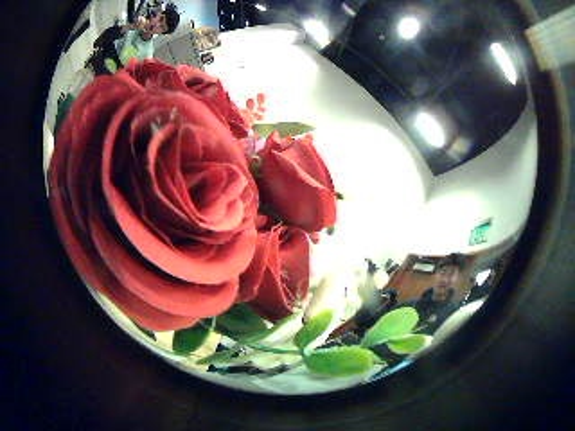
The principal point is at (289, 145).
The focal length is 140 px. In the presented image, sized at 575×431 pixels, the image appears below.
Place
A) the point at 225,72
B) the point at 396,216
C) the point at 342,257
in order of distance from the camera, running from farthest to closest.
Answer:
the point at 225,72, the point at 396,216, the point at 342,257

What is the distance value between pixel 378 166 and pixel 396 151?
1.497 feet

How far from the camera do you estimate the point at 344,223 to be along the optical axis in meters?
1.119

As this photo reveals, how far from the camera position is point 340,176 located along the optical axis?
4.354ft

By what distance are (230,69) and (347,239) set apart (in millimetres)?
2819

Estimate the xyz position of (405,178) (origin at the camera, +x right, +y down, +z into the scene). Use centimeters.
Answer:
(150.3, 42.9, 139.7)

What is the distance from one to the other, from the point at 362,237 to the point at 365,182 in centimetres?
58.1

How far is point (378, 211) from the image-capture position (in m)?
1.195

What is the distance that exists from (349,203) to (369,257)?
2.064 feet

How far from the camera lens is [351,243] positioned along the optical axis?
3.388 ft

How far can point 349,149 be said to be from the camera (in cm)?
149.0

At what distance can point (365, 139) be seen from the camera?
5.235 feet

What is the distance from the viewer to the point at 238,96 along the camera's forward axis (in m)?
1.700

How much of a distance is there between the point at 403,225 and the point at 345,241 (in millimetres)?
819

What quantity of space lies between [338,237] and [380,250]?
54.7 centimetres

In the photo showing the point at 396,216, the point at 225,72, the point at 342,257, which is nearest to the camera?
the point at 342,257

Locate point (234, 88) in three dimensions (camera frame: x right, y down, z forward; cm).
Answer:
(-77.9, -80.5, 176.0)

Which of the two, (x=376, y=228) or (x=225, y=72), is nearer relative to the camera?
(x=376, y=228)

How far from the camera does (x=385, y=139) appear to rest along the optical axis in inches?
64.71

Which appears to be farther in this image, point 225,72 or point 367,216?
point 225,72

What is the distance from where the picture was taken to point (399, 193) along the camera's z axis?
130.7 cm

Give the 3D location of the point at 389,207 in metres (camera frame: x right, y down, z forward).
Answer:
(1.111, 0.690, 1.219)
